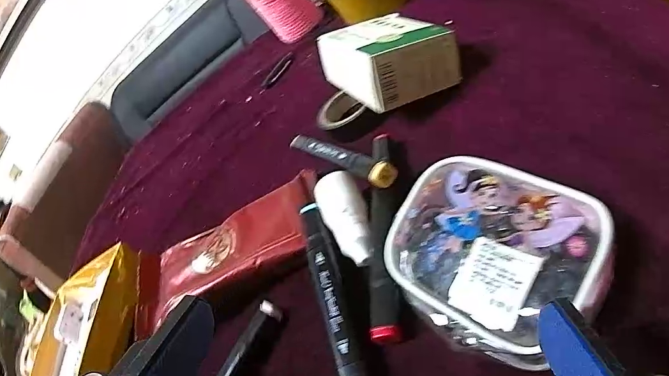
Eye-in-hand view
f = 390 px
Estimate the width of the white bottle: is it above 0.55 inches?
yes

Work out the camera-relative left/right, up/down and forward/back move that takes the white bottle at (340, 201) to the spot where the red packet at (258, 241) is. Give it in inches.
2.3 inches to the left / 1.1 inches down / 0.8 inches forward

